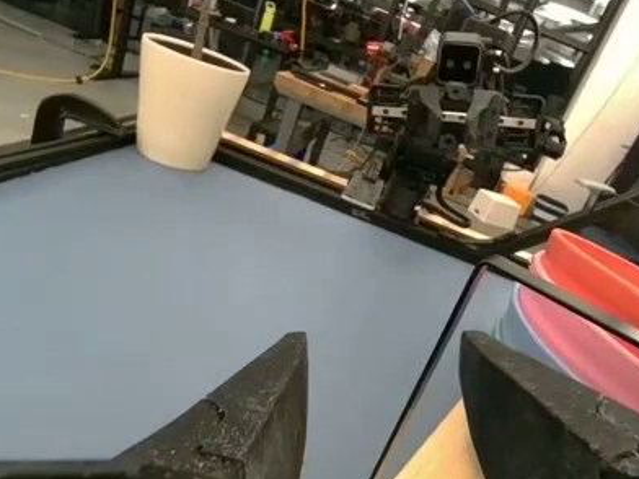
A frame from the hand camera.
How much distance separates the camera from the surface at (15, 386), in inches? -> 11.2 in.
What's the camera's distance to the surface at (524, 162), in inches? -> 22.8 in.
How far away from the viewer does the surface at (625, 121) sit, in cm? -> 359.1 cm.
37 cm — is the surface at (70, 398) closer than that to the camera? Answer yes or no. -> Yes.
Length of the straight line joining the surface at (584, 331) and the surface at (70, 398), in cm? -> 26.4 cm.
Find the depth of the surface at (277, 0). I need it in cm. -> 354.9 cm.
